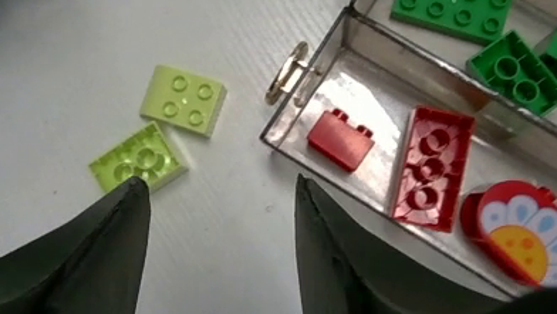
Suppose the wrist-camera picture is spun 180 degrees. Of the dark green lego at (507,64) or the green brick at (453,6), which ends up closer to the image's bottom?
The green brick
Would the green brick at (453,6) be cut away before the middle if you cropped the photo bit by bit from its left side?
No
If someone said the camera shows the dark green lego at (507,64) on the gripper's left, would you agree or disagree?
Disagree
